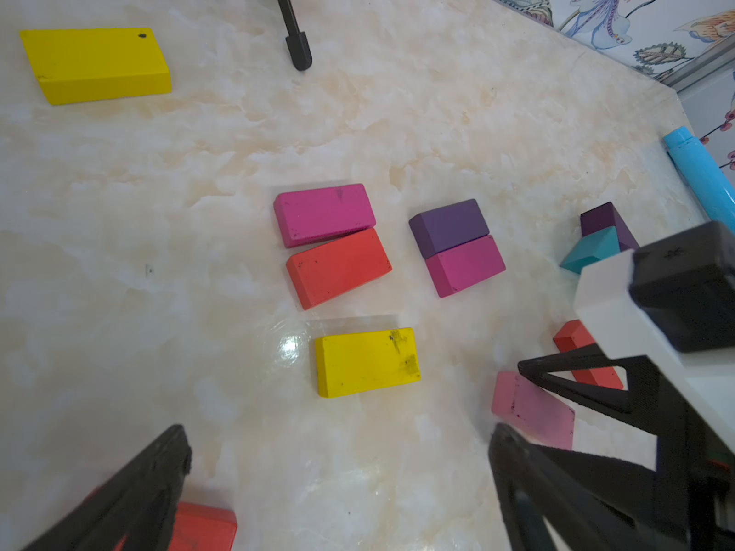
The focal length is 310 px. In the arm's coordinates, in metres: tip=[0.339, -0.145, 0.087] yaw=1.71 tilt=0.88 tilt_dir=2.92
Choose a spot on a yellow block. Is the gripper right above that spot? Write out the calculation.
Yellow block: pixel (366, 362)
Going straight down, the gripper lands at: (284, 419)
Offset right in the picture: about 0.041 m
Offset up in the picture: about 0.027 m
Picture right, in the arm's axes = (cos(yaw), sin(yaw)) = (cos(1.71), sin(1.71)) = (-0.139, 0.990)
Picture up, in the arm's axes = (-sin(yaw), cos(yaw)) = (-0.990, -0.139)
Move = offset right * picture right + offset up * picture up = 0.041 * (-0.139, 0.990) + 0.027 * (-0.990, -0.139) = (-0.032, 0.037) m
New position = tip + move = (0.339, -0.145) + (-0.032, 0.037) = (0.307, -0.108) m
Distance to move = sqrt((-0.032)^2 + 0.037^2) = 0.049 m
Lined up (within 0.02 m)? 0.049 >= 0.02, so no
